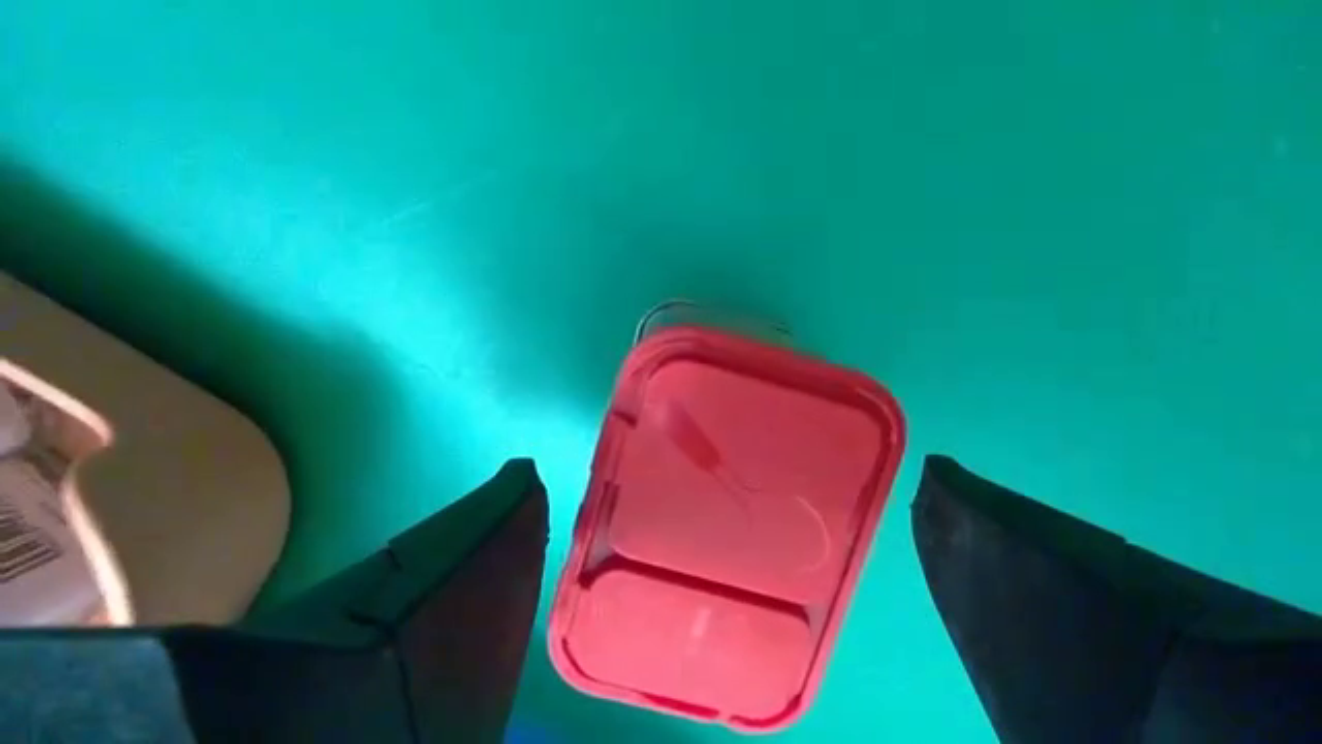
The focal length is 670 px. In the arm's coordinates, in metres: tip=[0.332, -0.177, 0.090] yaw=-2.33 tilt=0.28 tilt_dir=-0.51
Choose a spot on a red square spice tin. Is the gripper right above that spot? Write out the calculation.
Red square spice tin: at (724, 525)
Going straight down, the gripper lands at: (728, 497)
Gap right in the picture ≈ -0.001 m
Gap up in the picture ≈ -0.004 m
Picture right, in the arm's axes = (cos(yaw), sin(yaw)) = (cos(-2.33), sin(-2.33)) = (-0.688, -0.725)
Picture up, in the arm's axes = (-sin(yaw), cos(yaw)) = (0.725, -0.688)
Move = gap right * picture right + gap up * picture up = -0.001 * (-0.688, -0.725) + (-0.004) * (0.725, -0.688) = (-0.002, 0.003) m
Goal = tip + move = (0.332, -0.177) + (-0.002, 0.003) = (0.330, -0.174) m
Distance to move = sqrt((-0.002)^2 + 0.003^2) = 0.004 m
Lined up (within 0.02 m)? 0.004 < 0.02, so yes
